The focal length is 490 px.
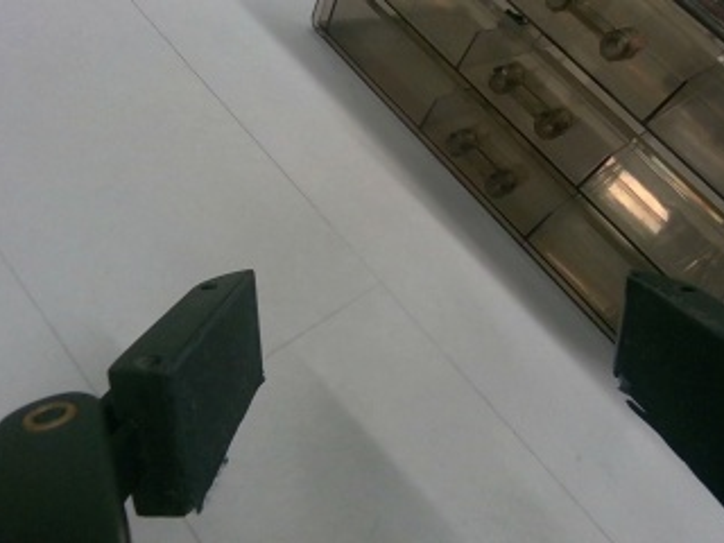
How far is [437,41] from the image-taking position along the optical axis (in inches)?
8.04

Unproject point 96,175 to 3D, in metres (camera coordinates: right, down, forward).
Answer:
(-0.085, -0.031, 0.163)

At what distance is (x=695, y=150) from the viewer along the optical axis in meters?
0.155

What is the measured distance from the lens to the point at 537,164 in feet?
0.637

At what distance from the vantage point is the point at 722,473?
6.9 centimetres

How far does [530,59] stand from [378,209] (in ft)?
0.263

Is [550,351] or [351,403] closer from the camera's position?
[351,403]

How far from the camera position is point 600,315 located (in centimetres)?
20.2

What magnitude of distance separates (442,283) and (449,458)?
65 mm

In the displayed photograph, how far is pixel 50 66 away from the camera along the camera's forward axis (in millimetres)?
181

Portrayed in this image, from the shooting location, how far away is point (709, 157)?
0.502 feet

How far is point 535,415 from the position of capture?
17.0 centimetres

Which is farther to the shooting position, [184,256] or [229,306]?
[184,256]

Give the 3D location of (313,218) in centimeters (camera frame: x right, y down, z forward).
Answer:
(-1.8, -2.0, 18.4)

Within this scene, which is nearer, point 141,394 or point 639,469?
point 141,394

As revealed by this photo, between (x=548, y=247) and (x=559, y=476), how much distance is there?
9.2 centimetres

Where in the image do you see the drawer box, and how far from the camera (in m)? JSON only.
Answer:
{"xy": [596, 125], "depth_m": 0.173}

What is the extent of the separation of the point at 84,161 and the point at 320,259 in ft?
0.269
